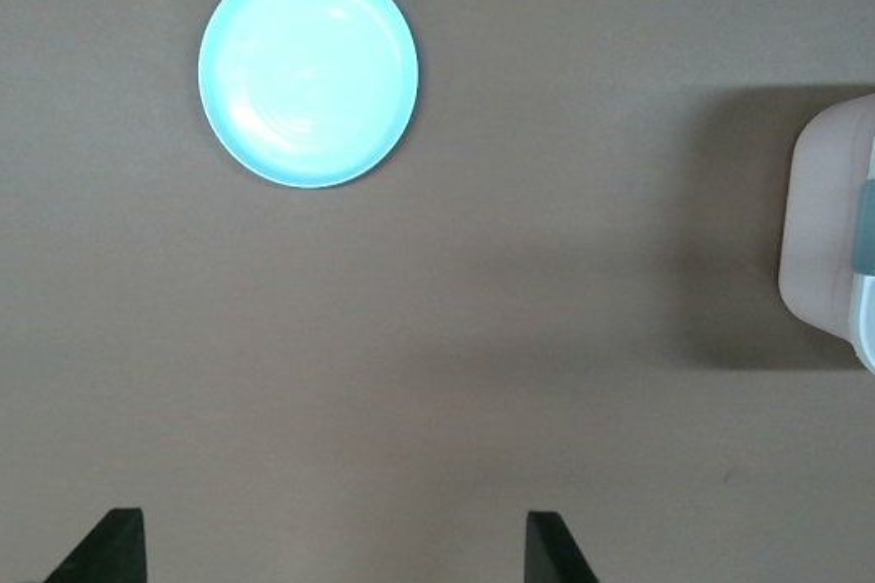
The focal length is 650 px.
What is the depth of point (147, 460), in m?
0.631
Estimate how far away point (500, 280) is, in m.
0.596
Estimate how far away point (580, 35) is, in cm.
55.4
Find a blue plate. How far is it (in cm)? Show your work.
Location: (309, 59)
Edges: (199, 73), (417, 73)
Size in pixels = 417 − 199 = 218 px
Physical size ≈ 18.6 cm
Distance from the camera = focal length × physical size / size in pixels = 650 × 18.6 / 218 = 55.5 cm
